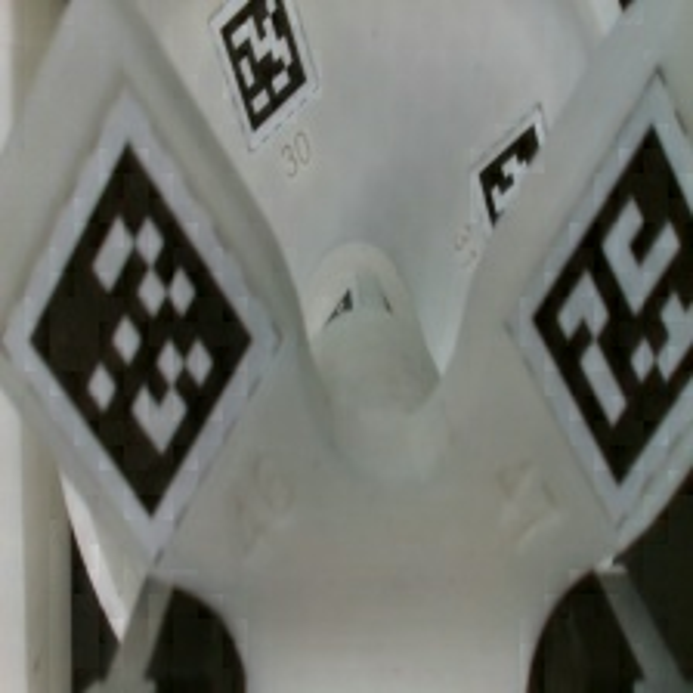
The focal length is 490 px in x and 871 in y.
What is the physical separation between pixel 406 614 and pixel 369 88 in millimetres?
113

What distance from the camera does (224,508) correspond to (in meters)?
0.063

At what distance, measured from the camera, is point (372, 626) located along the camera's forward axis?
7.1 centimetres

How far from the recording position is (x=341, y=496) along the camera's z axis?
6.5cm

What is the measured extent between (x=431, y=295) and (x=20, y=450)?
0.442ft

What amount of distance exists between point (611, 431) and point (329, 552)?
0.038 m

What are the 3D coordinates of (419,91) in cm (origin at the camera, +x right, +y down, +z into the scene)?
(2.2, -4.6, 16.2)

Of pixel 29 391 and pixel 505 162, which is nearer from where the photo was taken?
pixel 29 391

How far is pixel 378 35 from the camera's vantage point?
15.8 cm

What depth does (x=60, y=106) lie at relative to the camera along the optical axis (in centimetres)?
5.2

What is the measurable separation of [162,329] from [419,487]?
0.034 meters

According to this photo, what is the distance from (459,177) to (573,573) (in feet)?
0.359

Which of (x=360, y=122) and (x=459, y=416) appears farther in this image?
(x=360, y=122)

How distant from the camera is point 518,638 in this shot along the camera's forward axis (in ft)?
0.241

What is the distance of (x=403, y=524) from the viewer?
0.067 m

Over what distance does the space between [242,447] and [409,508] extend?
2.3 centimetres

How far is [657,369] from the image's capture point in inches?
2.38

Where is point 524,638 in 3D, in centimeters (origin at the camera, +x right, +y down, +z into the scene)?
(2.6, 2.5, 7.3)

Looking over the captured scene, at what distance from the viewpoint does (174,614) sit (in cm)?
6.7

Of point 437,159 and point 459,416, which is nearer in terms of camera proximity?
point 459,416

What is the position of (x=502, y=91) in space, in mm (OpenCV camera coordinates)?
(50, -47, 163)
